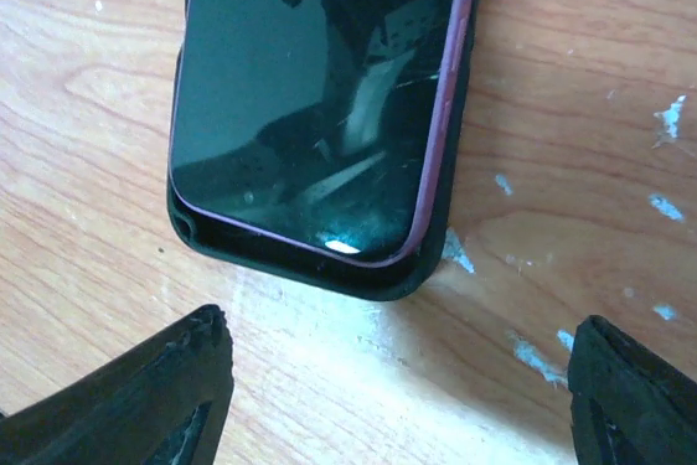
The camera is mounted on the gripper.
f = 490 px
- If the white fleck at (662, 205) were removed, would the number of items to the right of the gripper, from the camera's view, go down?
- yes
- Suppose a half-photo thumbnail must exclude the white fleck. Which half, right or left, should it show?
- left
